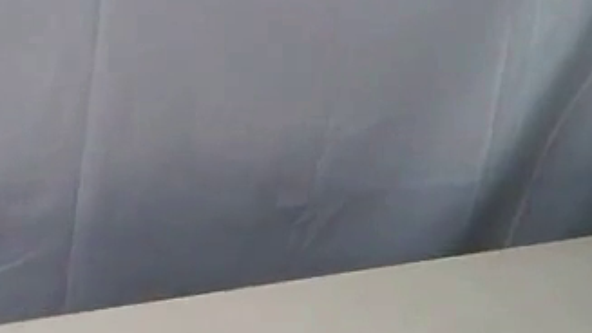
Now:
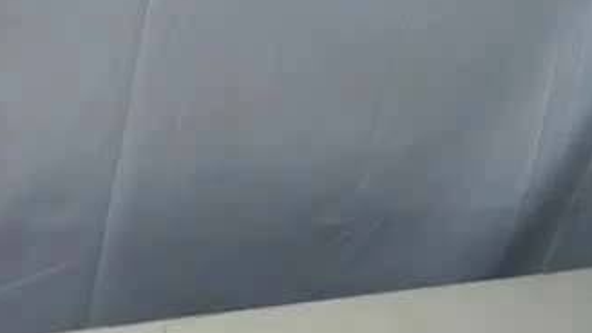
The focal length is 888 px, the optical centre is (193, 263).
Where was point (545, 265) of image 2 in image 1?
[509, 236]
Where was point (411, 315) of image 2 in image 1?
[364, 289]
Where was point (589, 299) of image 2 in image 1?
[539, 269]
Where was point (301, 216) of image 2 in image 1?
[264, 199]
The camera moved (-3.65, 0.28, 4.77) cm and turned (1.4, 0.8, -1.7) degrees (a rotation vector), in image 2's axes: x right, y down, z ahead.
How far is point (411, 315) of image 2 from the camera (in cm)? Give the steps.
Same point in image 1: (364, 289)
Lens distortion: small
With the camera's turn undone = (364, 289) rotated by (-1.4, -0.8, 1.7) degrees = (350, 316)
Parallax in x = 350 - 411 = -61 px
Pixels from centre = 350 - 193 = 157 px
Depth = (focal length × move right - pixels from centre × move ahead) / parallax = (888 × (-3.65) - 157 × 4.77) / (-61) = (-3241.2 - 748.89) / (-61) = -3990.09 / (-61) = 65.4 cm
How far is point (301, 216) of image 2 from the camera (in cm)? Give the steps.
Same point in image 1: (264, 199)
Lens distortion: small
With the camera's turn undone = (264, 199) rotated by (-1.4, -0.8, 1.7) degrees = (253, 223)
Parallax in x = 253 - 301 = -48 px
Pixels from centre = 253 - 193 = 60 px
Depth = (focal length × move right - pixels from centre × move ahead) / parallax = (888 × (-3.65) - 60 × 4.77) / (-48) = (-3241.2 - 286.2) / (-48) = -3527.4 / (-48) = 73.5 cm
